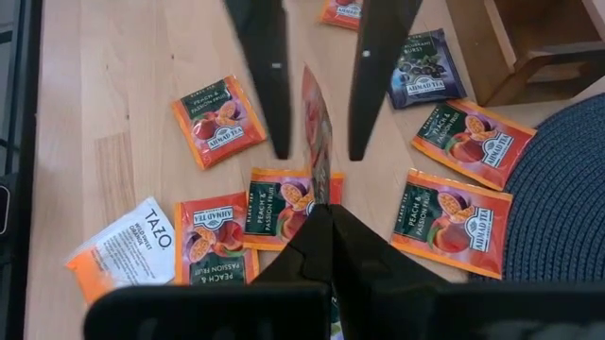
how far between the spot at pixel (x=116, y=103) and the spot at pixel (x=379, y=152)
I need it in mm. Answer in JSON.
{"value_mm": 253}

Camera-wise, the spot at pixel (x=116, y=103) or the spot at pixel (x=497, y=14), which is closer? Answer in JSON.
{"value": "spot at pixel (x=497, y=14)"}

Give me the depth of the spot at pixel (x=379, y=152). I need it in mm. Answer in JSON.
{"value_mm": 260}

How do the spot at pixel (x=44, y=190) and the spot at pixel (x=88, y=266) compare, which is closer to the camera? Answer in JSON.
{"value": "spot at pixel (x=88, y=266)"}

depth from camera for the spot at pixel (x=169, y=44)
I need it in mm. Answer in JSON.
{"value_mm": 318}

